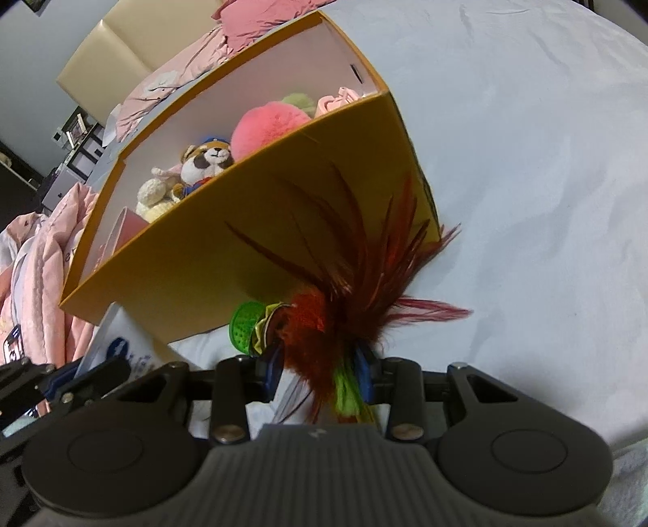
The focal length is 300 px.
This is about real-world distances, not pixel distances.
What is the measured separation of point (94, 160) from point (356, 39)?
1.512m

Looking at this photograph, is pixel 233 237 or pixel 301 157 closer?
pixel 301 157

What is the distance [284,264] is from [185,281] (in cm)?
6.6

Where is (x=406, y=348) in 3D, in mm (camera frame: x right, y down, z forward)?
(51, 45, 171)

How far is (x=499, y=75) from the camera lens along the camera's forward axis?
9.18 inches

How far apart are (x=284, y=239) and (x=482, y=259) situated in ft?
0.401

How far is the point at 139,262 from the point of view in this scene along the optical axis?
0.154 meters

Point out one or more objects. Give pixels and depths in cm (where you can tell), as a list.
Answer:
- red feather shuttlecock (312, 320)
- packet (122, 345): 15.5 cm

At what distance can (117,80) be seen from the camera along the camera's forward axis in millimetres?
1007

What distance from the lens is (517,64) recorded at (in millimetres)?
229

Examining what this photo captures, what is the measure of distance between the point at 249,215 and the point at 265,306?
0.239ft

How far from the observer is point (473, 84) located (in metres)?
0.243

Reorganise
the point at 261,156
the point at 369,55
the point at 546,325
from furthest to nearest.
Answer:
1. the point at 369,55
2. the point at 546,325
3. the point at 261,156

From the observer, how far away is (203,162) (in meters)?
0.277

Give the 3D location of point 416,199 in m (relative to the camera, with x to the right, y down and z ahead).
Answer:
(0.046, -0.035, 0.137)

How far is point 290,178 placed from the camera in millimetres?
122

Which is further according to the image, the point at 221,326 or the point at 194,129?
the point at 194,129

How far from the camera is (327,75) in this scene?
25.7 cm
